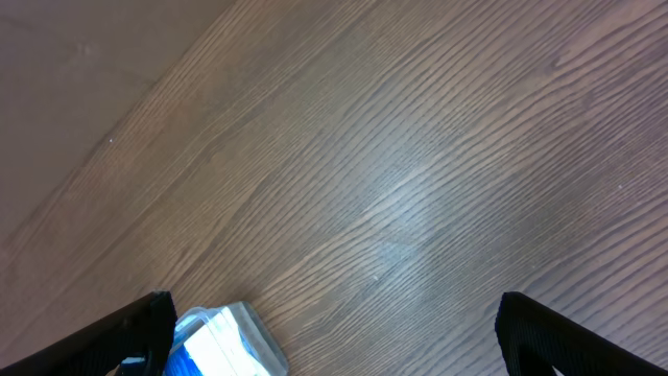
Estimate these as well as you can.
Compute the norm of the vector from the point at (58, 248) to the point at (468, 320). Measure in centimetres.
The distance is about 66.2 centimetres.
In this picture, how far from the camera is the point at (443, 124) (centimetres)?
Roughly 39.6 centimetres from the viewpoint.
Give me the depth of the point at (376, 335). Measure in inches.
15.8 inches, roughly.
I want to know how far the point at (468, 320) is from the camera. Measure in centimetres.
The depth is 37.1 centimetres.
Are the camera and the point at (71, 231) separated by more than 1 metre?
no
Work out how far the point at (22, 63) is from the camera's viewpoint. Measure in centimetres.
It's 40.2 centimetres away.
